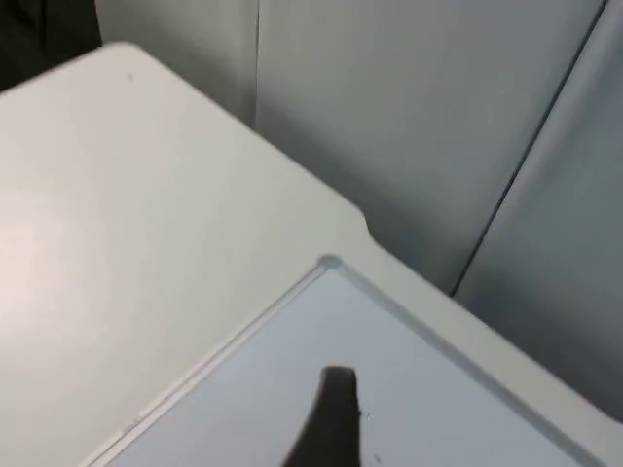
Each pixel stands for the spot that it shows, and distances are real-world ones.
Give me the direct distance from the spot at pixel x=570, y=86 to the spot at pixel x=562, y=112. Somewhere around 1.1 in.
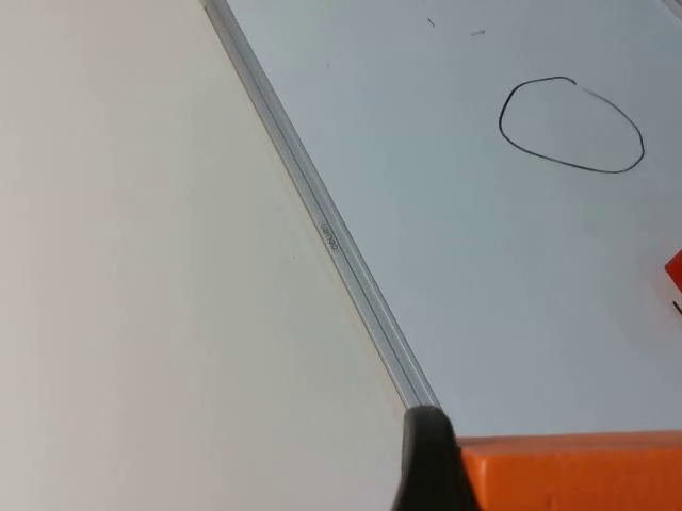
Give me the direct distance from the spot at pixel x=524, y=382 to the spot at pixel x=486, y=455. Somewhere around 12.1 in.
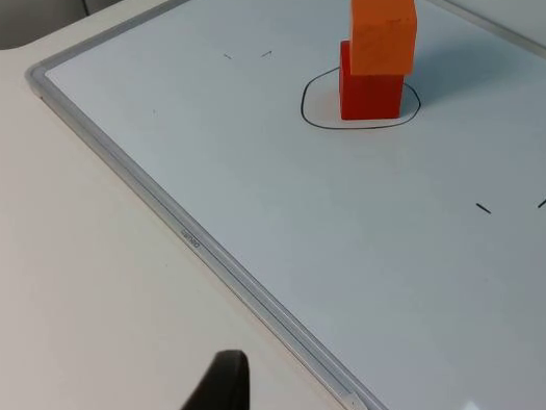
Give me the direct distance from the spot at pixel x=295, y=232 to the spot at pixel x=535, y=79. Somewhere around 11.1 in.
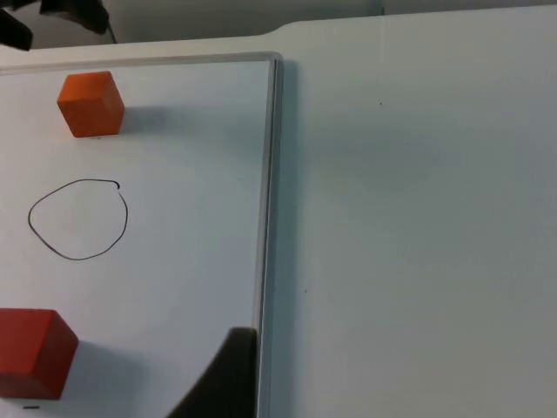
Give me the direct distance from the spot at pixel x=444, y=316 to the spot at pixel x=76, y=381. Somewhere around 11.3 in.
